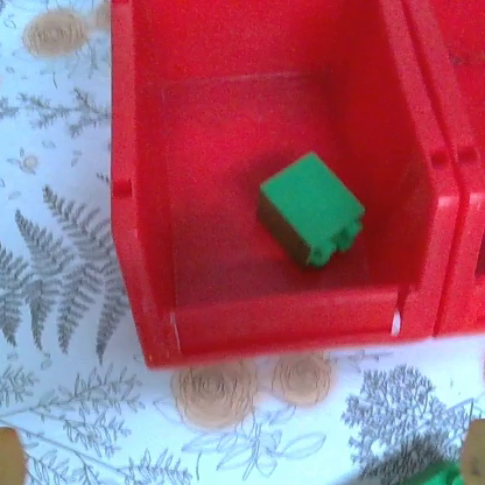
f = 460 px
Query: From the camera's view, does the red tray at (231, 88) sit to the right or to the left of the green lego at (308, 210)?
Options: right | left
Result: left
Query: For the green lego at (308, 210) to reach the red tray at (231, 88), which vertical direction in the image does it need to move?
Options: down | up
Result: up
